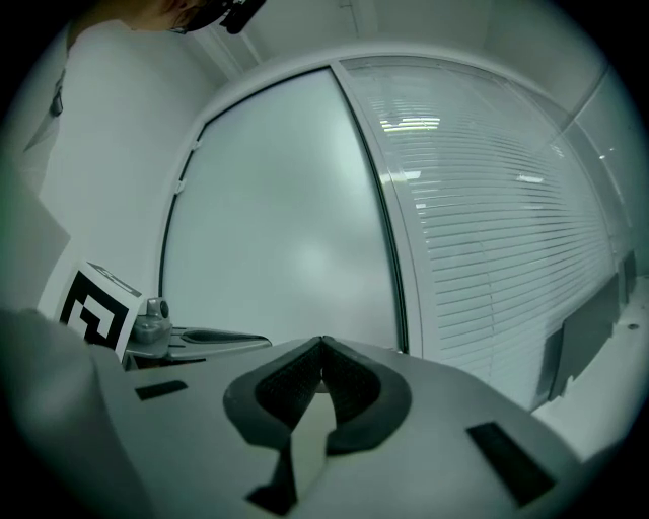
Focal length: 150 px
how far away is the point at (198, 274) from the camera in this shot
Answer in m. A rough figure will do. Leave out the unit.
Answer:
0.43
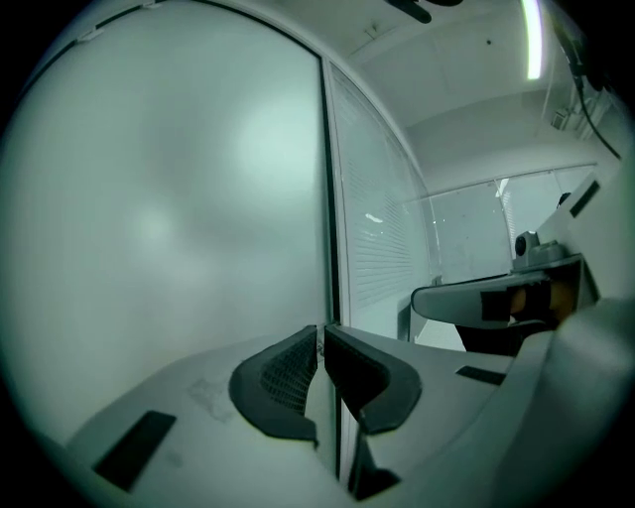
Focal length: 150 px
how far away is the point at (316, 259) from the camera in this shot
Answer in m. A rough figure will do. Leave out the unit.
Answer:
0.32
